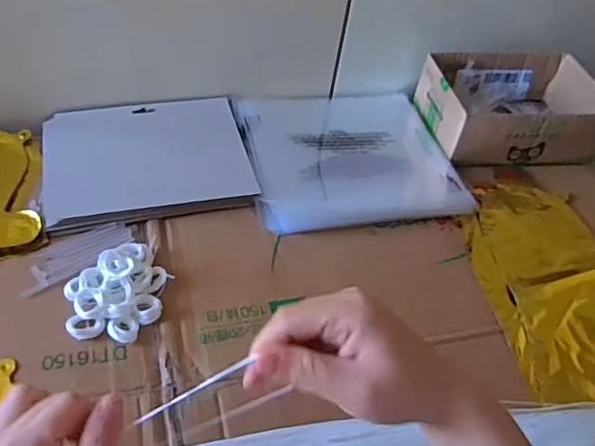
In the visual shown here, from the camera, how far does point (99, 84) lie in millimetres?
686

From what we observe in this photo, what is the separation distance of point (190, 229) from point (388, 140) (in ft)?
0.865

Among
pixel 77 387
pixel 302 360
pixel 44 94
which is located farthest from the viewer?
pixel 44 94

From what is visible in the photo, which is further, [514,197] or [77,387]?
[514,197]

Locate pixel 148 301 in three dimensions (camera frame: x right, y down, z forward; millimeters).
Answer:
(-127, 67, 478)

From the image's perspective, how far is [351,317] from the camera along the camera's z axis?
0.920 feet

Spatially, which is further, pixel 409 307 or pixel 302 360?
pixel 409 307

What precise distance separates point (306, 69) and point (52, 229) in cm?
37.8

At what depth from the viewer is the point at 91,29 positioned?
2.179 feet

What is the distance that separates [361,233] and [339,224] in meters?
0.023

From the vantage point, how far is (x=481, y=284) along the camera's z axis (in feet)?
1.799

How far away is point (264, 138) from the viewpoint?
2.086ft

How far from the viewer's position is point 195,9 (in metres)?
0.696

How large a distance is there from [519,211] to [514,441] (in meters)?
0.359

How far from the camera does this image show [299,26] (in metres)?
0.711

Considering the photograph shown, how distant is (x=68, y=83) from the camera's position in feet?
2.205

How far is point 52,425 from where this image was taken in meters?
0.278

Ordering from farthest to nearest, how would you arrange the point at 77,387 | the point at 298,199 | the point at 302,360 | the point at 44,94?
the point at 44,94 > the point at 298,199 > the point at 77,387 > the point at 302,360

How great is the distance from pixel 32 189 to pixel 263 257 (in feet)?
0.808

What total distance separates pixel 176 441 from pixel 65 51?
47.8cm

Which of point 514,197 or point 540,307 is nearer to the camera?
point 540,307

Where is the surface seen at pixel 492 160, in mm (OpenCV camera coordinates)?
(224, -72, 672)

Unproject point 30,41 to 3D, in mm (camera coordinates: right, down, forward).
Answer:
(-307, -209, 638)
